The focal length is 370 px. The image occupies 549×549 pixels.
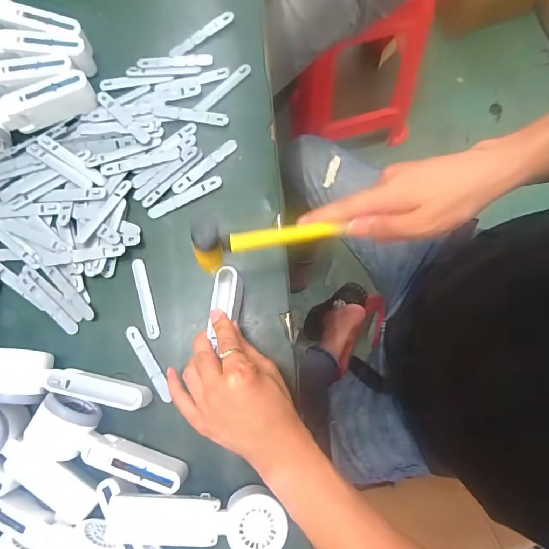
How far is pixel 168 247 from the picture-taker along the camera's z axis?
0.447 meters

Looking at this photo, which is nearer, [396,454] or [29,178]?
[29,178]

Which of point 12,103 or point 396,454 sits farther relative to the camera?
point 396,454

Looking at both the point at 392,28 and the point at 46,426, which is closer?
the point at 46,426

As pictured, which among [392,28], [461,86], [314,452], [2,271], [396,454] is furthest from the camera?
[461,86]

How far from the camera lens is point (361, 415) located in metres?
0.522

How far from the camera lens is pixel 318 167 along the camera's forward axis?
0.676 m

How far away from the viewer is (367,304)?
98.6 centimetres

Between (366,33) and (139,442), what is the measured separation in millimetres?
893

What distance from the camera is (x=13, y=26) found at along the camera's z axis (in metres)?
0.478

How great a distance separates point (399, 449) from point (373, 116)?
921 millimetres

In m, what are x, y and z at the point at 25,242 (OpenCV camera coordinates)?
(-0.291, -0.033, 0.441)

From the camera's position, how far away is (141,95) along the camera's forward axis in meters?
0.488

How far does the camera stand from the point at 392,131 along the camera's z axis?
1265 millimetres

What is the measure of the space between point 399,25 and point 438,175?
720 millimetres

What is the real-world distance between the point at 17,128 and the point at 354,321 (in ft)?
2.308

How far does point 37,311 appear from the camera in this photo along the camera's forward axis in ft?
1.416

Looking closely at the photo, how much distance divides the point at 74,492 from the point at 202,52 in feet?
1.761

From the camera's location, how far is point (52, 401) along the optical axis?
1.187ft

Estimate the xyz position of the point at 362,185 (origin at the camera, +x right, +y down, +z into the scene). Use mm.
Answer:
(151, -145, 656)

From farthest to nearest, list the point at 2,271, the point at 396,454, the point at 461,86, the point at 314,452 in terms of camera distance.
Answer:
the point at 461,86 > the point at 396,454 > the point at 2,271 > the point at 314,452

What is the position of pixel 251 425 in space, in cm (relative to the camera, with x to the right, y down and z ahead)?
(-2.0, 13.2, 30.9)

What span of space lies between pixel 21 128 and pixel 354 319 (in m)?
0.699
